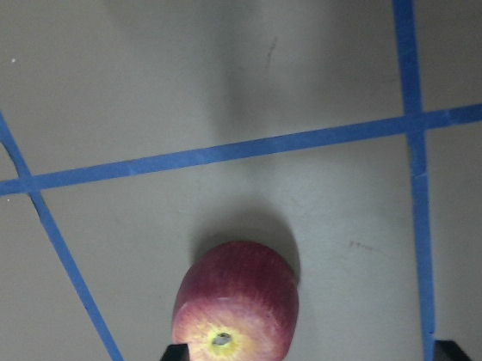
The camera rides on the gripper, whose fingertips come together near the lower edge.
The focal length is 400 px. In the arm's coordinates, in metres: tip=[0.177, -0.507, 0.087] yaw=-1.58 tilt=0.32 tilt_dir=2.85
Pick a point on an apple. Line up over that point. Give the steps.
Apple: pixel (237, 314)
Spot straight below the gripper: (312, 238)
Error right in the image ≈ -0.038 m
Error up in the image ≈ -0.016 m
Image right, in the arm's axes = (cos(yaw), sin(yaw)) = (cos(-1.58), sin(-1.58)) = (-0.009, -1.000)
Image up, in the arm's axes = (-sin(yaw), cos(yaw)) = (1.000, -0.009)
Move = error right * image right + error up * image up = -0.038 * (-0.009, -1.000) + (-0.016) * (1.000, -0.009) = (-0.016, 0.038) m
New position = tip + move = (0.177, -0.507) + (-0.016, 0.038) = (0.161, -0.469) m
Length of the move = sqrt((-0.016)^2 + 0.038^2) = 0.041 m
Lined up before moving (within 0.02 m)? 0.041 >= 0.02, so no
